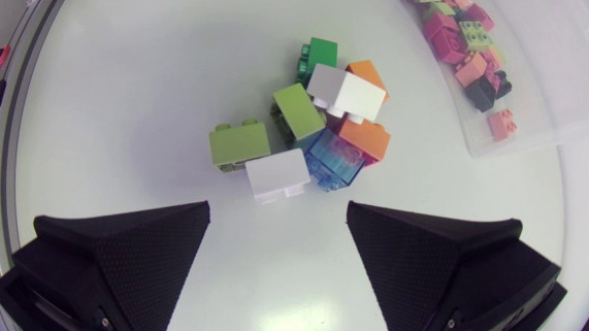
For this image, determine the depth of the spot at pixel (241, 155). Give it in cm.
12.3 centimeters

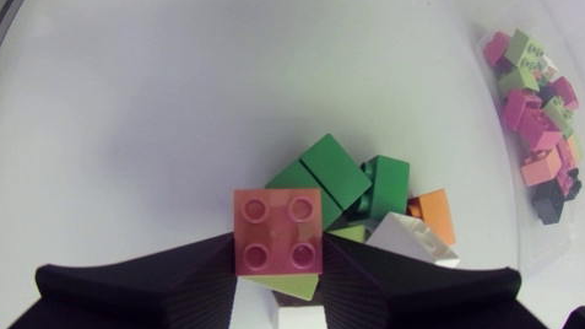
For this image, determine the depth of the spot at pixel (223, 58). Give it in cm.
16.6 centimeters

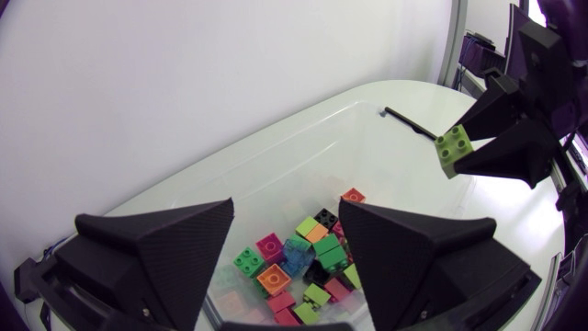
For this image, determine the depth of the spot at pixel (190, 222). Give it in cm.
6.5 centimeters

